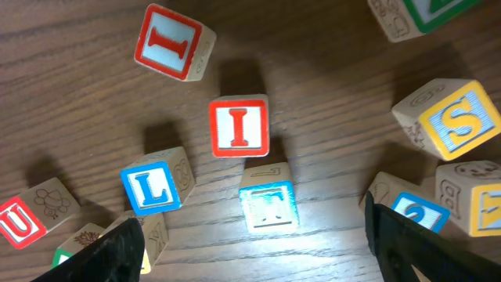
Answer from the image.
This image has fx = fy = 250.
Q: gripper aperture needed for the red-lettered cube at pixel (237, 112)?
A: 3.0 centimeters
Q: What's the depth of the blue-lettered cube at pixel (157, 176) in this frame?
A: 14.3 centimeters
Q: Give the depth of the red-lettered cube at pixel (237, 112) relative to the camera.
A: 13.0 centimeters
